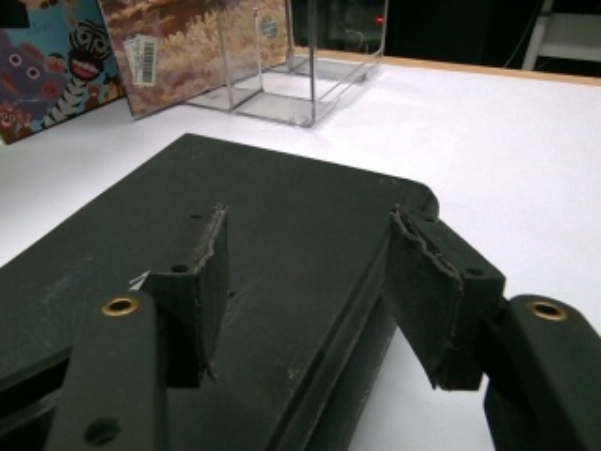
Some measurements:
**Question:** Taking 4 cm as the threshold, is the spot at pixel <440, 303> beyond it from the camera?
[A] Yes
[B] No
**Answer:** [A]

**Question:** The spot at pixel <181, 262> and the spot at pixel <297, 282>: which one is nearer to the camera?
[A] the spot at pixel <181, 262>
[B] the spot at pixel <297, 282>
**Answer:** [A]

**Question:** What is the distance between the camera and the spot at pixel <498, 104>?
[A] 11.5 cm
[B] 57.9 cm
[C] 33.7 cm
[D] 19.7 cm
**Answer:** [C]

**Question:** Camera-to-spot at pixel <314, 341> range?
[A] 12.9 cm
[B] 3.7 cm
[C] 5.6 cm
[D] 8.5 cm
**Answer:** [A]

